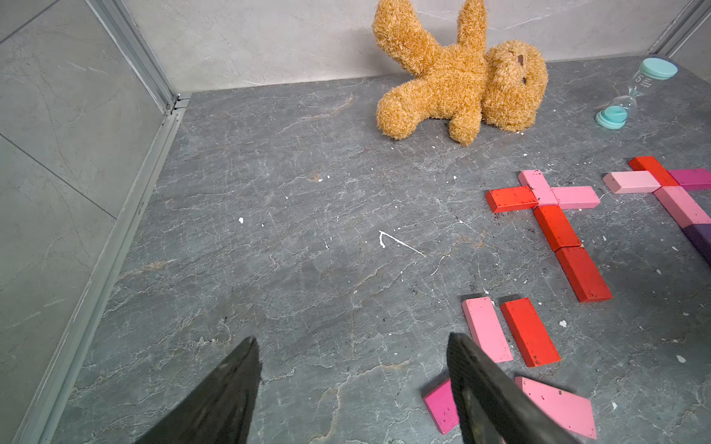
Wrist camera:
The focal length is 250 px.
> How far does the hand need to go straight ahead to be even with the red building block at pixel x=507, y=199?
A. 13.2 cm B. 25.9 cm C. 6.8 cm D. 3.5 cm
B.
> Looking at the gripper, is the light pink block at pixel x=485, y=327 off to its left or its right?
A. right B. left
A.
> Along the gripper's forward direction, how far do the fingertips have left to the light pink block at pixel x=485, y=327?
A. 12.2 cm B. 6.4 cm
A.
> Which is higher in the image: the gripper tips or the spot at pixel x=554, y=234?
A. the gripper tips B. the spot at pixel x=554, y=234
B.
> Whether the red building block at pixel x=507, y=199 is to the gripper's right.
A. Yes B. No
A.
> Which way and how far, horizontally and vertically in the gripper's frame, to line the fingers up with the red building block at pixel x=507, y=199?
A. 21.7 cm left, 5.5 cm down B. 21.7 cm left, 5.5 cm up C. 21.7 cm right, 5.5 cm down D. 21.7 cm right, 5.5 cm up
C.
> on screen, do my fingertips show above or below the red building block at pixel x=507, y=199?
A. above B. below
B.
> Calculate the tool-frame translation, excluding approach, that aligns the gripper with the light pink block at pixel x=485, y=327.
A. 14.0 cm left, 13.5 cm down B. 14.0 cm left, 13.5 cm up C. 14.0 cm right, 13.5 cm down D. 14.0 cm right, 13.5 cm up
C.
